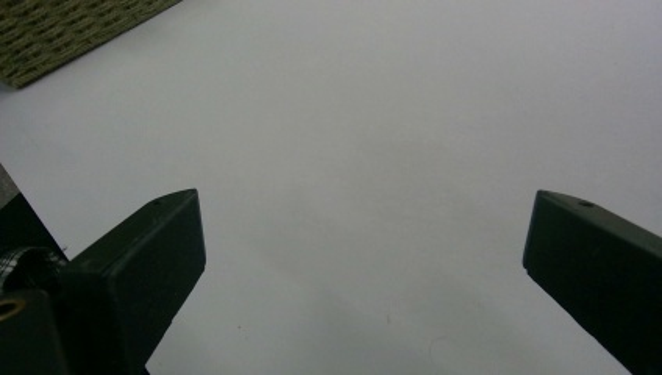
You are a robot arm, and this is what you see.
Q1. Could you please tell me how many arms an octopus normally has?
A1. An octopus normally has eight arms.

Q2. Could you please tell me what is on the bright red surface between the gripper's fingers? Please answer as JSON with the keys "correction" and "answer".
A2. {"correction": "The surface is white or pale grey, not bright red.", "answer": "Apart from a few tiny specks or marks, nothing is on it between the fingers."}

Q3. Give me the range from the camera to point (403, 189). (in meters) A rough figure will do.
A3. 0.22

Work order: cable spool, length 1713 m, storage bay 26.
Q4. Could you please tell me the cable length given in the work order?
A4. The work order gives a cable length of 1713 m.

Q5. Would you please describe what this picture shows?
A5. Two dark gripper fingers are held open over a mostly empty white surface, with part of a woven, brownish-green item in the top left corner.

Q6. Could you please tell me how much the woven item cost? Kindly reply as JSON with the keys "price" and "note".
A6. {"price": null, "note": "The photo can't show what the woven item cost, so I can't tell."}

